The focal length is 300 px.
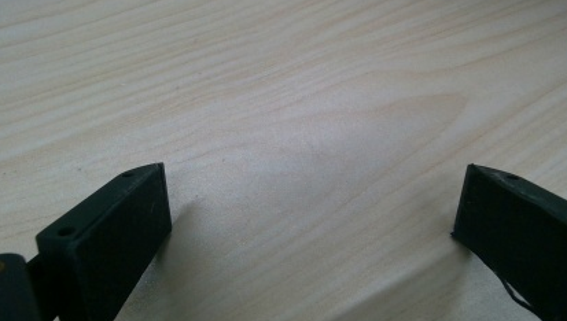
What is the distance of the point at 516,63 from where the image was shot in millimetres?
125

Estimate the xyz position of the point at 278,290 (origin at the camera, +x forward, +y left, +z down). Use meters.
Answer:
(0.090, 0.002, 0.039)

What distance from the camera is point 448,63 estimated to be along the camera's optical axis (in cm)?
12.6

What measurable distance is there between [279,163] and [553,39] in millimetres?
136

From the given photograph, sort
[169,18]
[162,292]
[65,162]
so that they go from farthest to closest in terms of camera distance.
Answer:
[169,18] > [65,162] > [162,292]

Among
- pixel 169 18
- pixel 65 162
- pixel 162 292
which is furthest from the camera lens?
pixel 169 18

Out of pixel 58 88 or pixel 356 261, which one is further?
pixel 58 88

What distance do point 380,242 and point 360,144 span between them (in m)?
0.036

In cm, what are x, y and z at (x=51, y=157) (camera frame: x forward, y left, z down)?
(11.2, 8.7, -0.1)

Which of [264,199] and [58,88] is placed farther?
[58,88]

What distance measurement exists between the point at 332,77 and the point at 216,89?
0.049 meters

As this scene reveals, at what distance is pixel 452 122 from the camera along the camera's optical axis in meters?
0.113

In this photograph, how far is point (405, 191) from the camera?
4.02 inches

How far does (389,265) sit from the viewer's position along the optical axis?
9.2 centimetres

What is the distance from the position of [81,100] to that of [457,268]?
152 mm

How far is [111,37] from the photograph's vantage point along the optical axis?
5.43 inches

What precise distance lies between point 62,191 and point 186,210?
4.6cm

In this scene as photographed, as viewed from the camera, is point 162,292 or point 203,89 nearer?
point 162,292

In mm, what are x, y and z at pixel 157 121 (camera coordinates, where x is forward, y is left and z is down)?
(117, 50, -15)

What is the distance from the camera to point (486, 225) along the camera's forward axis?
75mm

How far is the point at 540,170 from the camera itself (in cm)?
10.4

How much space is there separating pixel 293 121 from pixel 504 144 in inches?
3.11

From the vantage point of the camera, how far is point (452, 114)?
0.115m
